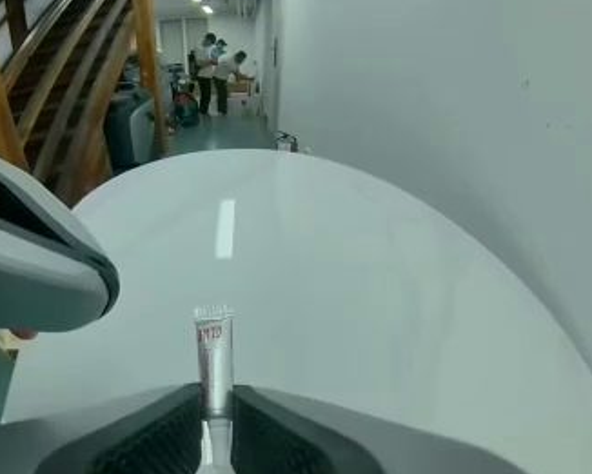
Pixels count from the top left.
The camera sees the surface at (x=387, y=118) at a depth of 69.4 cm.
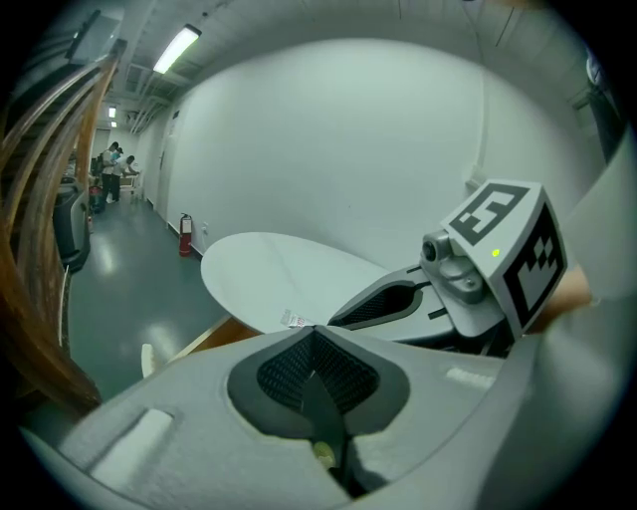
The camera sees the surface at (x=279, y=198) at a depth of 85.3 cm.
